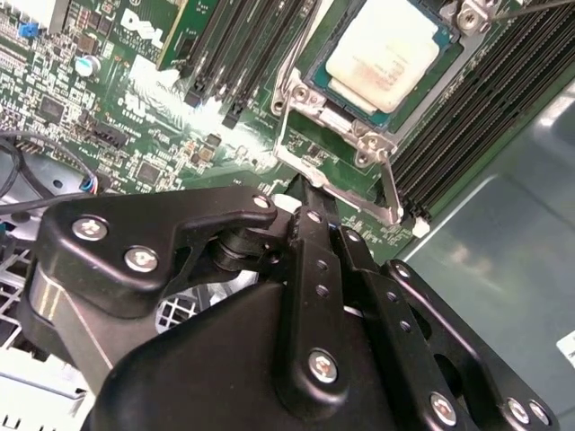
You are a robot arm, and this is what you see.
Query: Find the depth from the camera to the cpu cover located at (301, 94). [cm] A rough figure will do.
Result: About 18 centimeters
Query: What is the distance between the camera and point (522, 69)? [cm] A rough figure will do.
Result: About 18 centimeters
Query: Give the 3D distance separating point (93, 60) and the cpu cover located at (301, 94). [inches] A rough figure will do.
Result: About 4 inches
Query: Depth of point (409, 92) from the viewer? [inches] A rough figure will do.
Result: About 7 inches
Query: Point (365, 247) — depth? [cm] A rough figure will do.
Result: About 13 centimeters
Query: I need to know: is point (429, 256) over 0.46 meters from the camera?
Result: No
